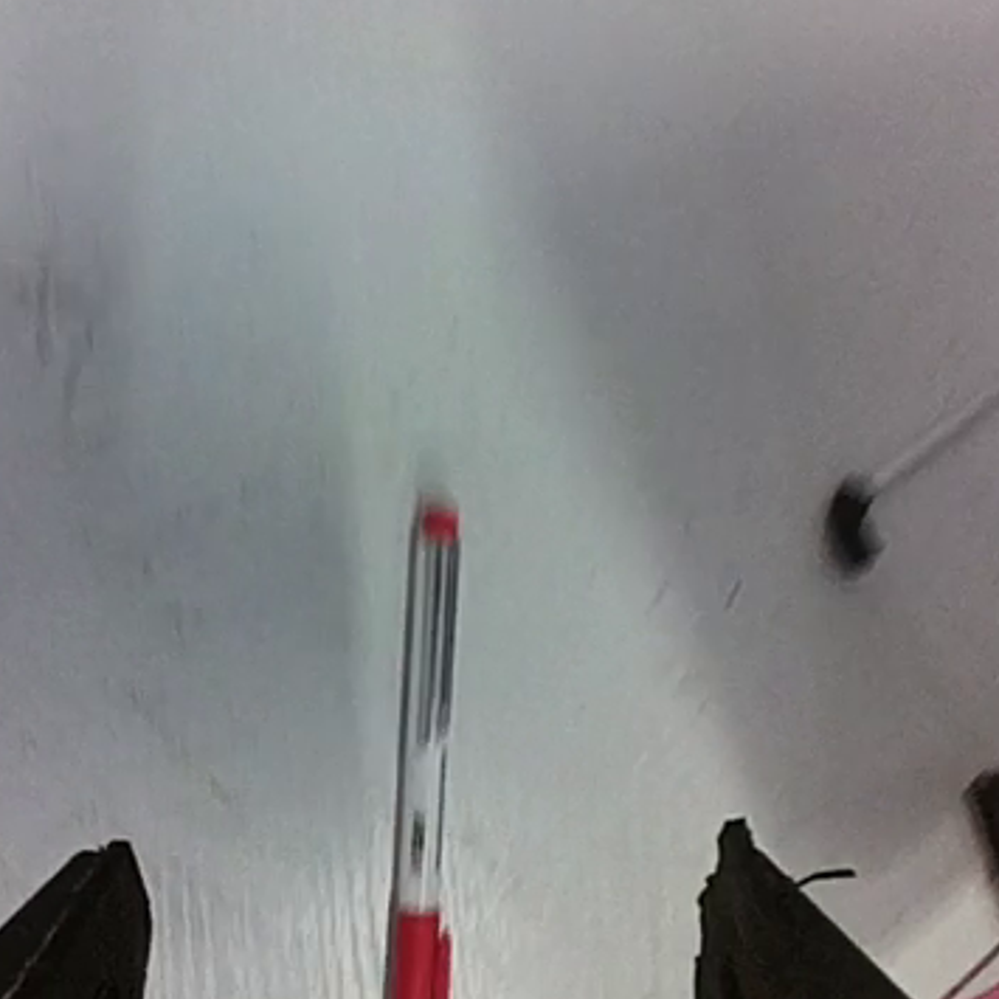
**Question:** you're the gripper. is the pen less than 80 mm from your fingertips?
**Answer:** Nope

